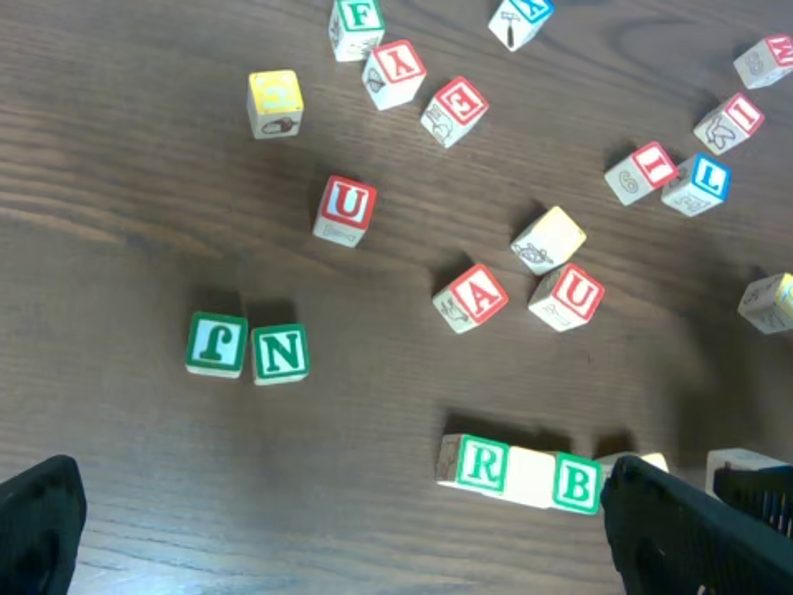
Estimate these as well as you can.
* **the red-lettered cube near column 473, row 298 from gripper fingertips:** 25.2 cm
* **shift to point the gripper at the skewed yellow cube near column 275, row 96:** 4.0 cm to the left / 3.7 cm up
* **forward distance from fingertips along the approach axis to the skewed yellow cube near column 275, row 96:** 28.9 cm
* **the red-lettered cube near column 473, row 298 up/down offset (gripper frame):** 7.3 cm down
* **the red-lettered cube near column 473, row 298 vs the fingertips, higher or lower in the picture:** higher
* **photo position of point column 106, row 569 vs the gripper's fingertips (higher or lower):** lower
